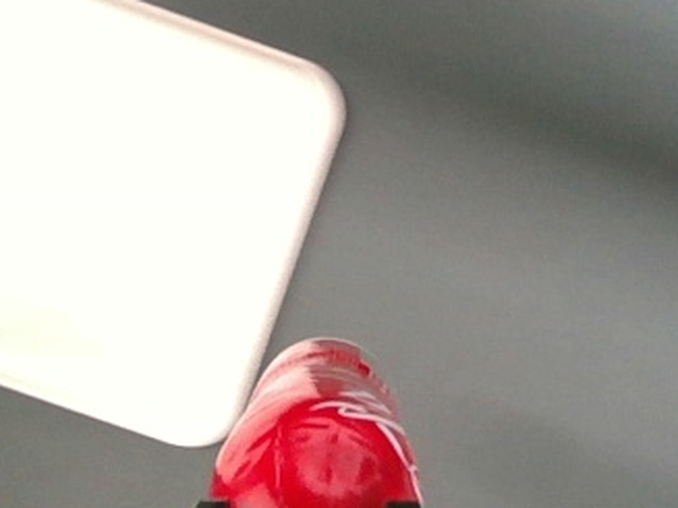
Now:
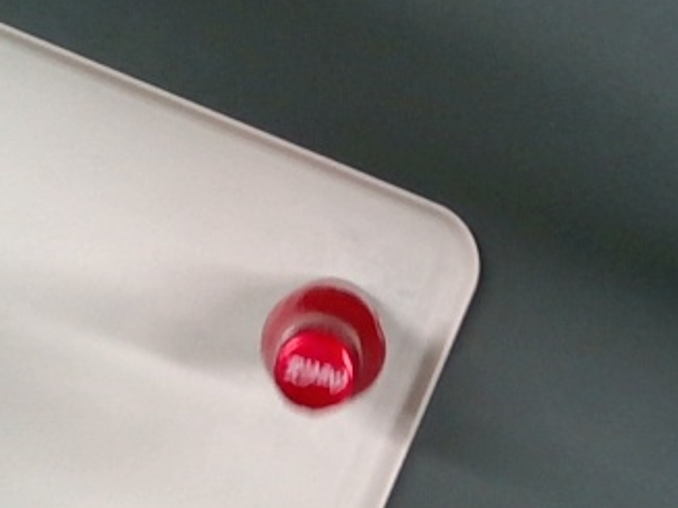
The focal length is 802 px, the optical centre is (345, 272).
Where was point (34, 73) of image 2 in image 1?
out of view
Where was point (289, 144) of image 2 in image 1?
[175, 14]
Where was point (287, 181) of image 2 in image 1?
[176, 46]
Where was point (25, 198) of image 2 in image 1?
out of view
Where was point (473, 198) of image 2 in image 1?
[333, 51]
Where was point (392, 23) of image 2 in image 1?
out of view
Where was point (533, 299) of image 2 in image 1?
[388, 133]
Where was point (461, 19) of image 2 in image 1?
out of view
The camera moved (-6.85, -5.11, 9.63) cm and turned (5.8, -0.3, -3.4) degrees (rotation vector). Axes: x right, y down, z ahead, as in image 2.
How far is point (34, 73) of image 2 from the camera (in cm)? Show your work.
Same point in image 1: out of view, so can't triangulate
Depth by eye ≈ 43.3 cm
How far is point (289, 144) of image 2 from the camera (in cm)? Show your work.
Same point in image 1: (175, 14)
Lens distortion: small
With the camera's turn undone = (175, 14) rotated by (-5.8, 0.3, 3.4) degrees = (197, 92)
Parallax in x = 197 − 289 = -92 px
Pixels from centre = 197 − 345 = -148 px
Depth = (focal length × move right − pixels from centre × move ahead) / parallax = (802 × (-6.85) − (-148) × 9.63) / (-92) = (-5493.7 − (-1425.24)) / (-92) = -4068.46 / (-92) = 44.2 cm
